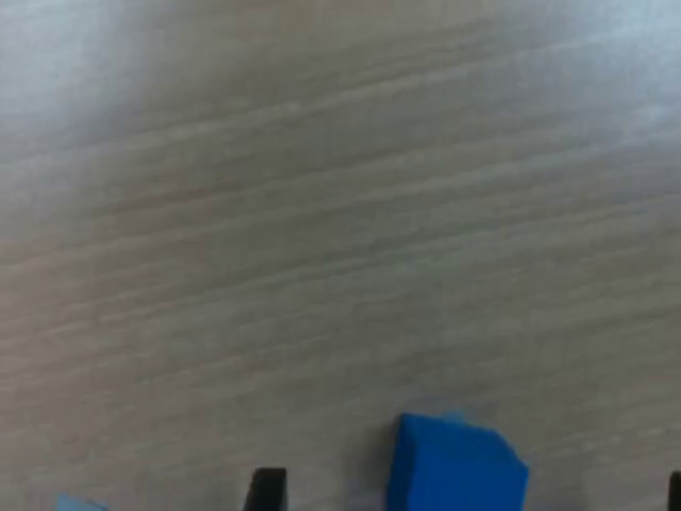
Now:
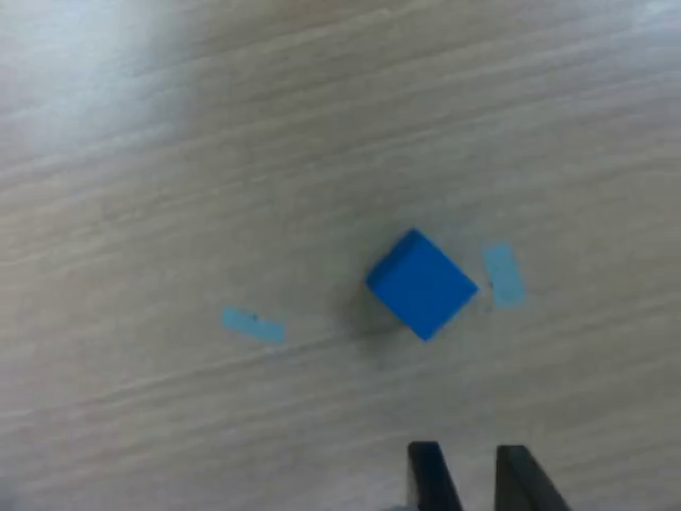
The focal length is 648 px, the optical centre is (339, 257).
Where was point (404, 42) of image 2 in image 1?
[318, 144]
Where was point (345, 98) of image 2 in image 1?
[236, 214]
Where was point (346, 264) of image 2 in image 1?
[233, 439]
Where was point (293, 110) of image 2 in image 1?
[164, 227]
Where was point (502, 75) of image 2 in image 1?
[449, 192]
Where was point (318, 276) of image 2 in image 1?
[193, 454]
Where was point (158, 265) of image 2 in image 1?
out of view
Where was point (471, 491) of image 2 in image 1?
out of view
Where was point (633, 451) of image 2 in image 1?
out of view
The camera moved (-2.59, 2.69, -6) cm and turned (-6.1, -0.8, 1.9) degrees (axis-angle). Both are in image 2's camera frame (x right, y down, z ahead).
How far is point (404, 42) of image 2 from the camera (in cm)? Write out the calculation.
Same point in image 1: (318, 144)
Lens distortion: small
Corrected for the turn = (318, 144) rotated by (6.1, 0.8, -1.9) degrees = (322, 72)
Shift in x = 322 − 404 = -82 px
Pixels from centre = 322 − 339 = -17 px
Depth = (focal length × move right − pixels from centre × move ahead) ÷ shift = (648 × (-2.59) − (-17) × (-6)) ÷ (-82) = (-1678.32 − 102) ÷ (-82) = -1780.32 ÷ (-82) = 21.7 cm
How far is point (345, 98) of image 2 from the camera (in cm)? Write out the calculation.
Same point in image 1: (236, 214)
Lens distortion: small
Corrected for the turn = (236, 214) rotated by (6.1, 0.8, -1.9) degrees = (241, 147)
Shift in x = 241 − 345 = -104 px
Pixels from centre = 241 − 339 = -98 px
Depth = (focal length × move right − pixels from centre × move ahead) ÷ shift = (648 × (-2.59) − (-98) × (-6)) ÷ (-104) = (-1678.32 − 588) ÷ (-104) = -2266.32 ÷ (-104) = 21.8 cm
